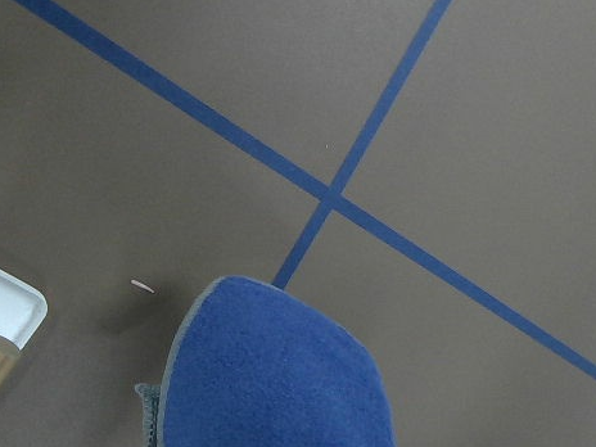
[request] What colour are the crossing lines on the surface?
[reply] Blue
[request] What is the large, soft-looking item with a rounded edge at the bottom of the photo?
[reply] It looks like a folded towel or cloth.
[request] How far away from the viewer does the towel at 275,410 sit? Round it.
[reply] 24 centimeters
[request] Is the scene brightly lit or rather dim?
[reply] Rather dim
[request] Tell me the distance from the viewpoint to the surface at 76,30. Round it.
[reply] 30 centimeters
[request] Work out which of the surface at 261,138 and the surface at 369,284 is closer to the camera.
[reply] The surface at 261,138
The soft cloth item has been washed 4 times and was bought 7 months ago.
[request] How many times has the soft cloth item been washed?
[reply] It has been washed 4 times.
